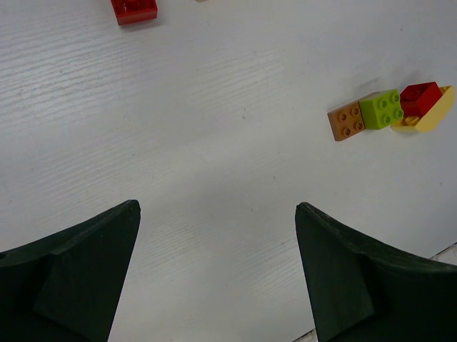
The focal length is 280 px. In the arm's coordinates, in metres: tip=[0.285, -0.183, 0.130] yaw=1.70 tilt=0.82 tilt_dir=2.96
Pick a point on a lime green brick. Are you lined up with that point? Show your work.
Lime green brick: pixel (381, 110)
Spot straight below the gripper: (181, 180)
Offset right in the image ~ 0.191 m
Offset up in the image ~ 0.068 m
Image right, in the arm's axes = (cos(yaw), sin(yaw)) = (cos(1.70), sin(1.70)) = (-0.129, 0.992)
Image up, in the arm's axes = (-sin(yaw), cos(yaw)) = (-0.992, -0.129)
Move = offset right * image right + offset up * image up = 0.191 * (-0.129, 0.992) + 0.068 * (-0.992, -0.129) = (-0.092, 0.181) m
New position = tip + move = (0.285, -0.183) + (-0.092, 0.181) = (0.193, -0.002) m
Length of the move = sqrt((-0.092)**2 + 0.181**2) = 0.203 m
Lined up (within 0.02 m)? 0.203 >= 0.02, so no
